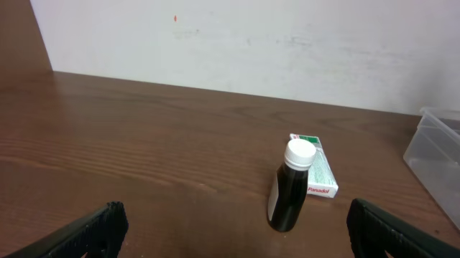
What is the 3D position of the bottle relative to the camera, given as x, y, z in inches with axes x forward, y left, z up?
9.8, -2.4, -2.7
